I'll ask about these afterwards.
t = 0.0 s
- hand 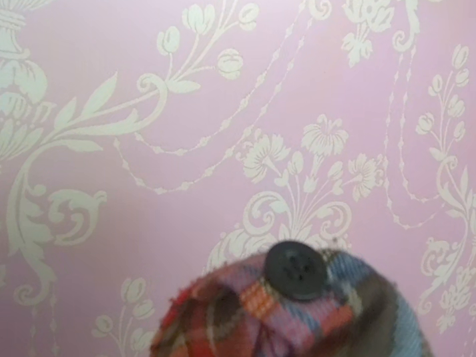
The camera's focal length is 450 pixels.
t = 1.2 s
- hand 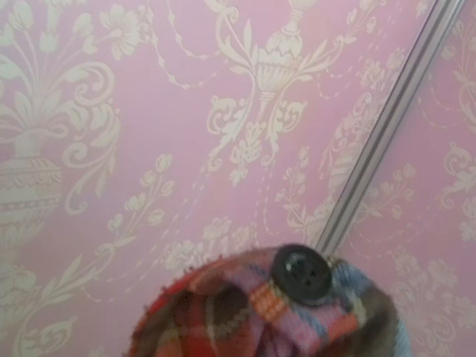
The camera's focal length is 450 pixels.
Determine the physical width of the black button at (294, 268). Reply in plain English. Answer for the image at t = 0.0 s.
The black button at (294, 268) has a width of 13mm.
